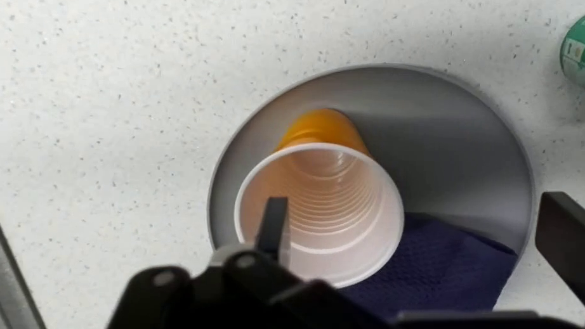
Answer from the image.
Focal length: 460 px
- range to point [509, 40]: 32 cm
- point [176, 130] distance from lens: 37 cm
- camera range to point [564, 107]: 34 cm
